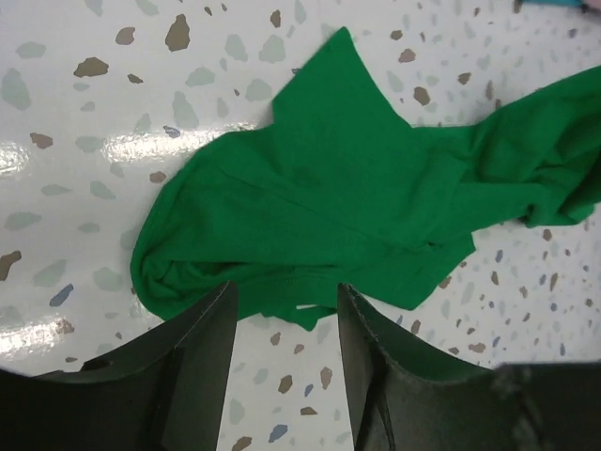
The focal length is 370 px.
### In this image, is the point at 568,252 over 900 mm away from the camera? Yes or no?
no

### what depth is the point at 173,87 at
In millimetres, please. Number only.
240

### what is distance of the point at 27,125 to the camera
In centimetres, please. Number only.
20.6

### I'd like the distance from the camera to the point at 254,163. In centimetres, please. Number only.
25.8

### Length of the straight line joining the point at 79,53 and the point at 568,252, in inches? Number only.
22.7

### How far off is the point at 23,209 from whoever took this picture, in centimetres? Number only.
20.9

